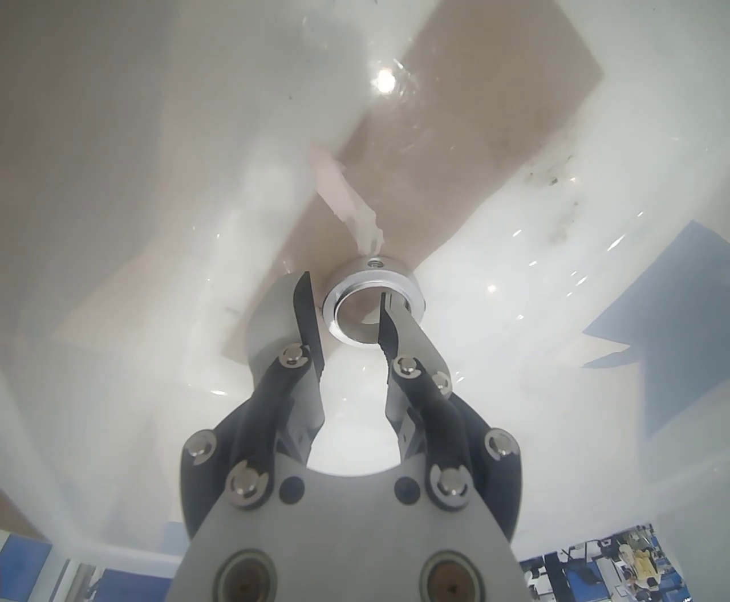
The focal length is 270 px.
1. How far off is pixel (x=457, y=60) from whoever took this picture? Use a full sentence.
Seen from the camera, pixel (x=457, y=60) lies at a depth of 9.1 centimetres.
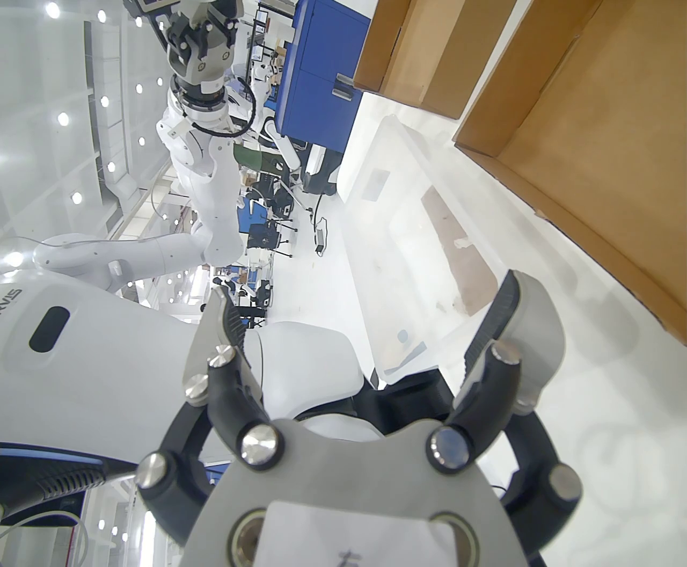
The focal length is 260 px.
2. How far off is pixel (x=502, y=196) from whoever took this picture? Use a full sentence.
Seen from the camera, pixel (x=502, y=196) lies at a depth of 28.9 centimetres.
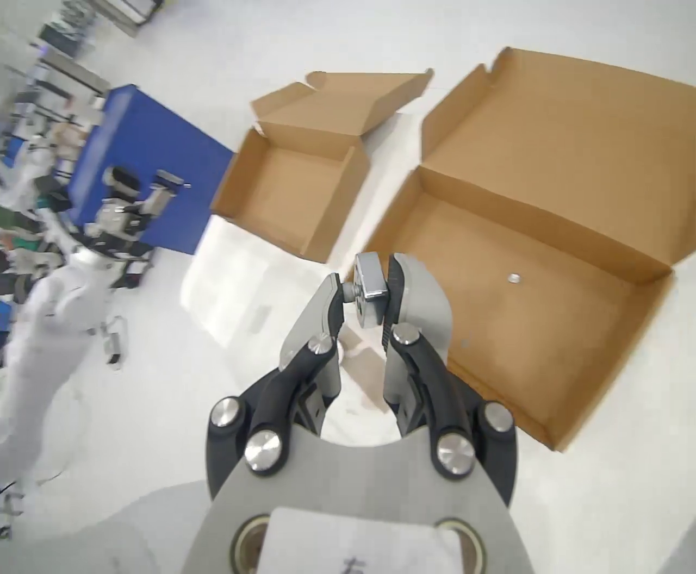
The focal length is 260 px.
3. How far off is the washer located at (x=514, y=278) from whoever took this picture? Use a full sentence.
Seen from the camera, the washer located at (x=514, y=278) lies at a depth of 35.2 centimetres.
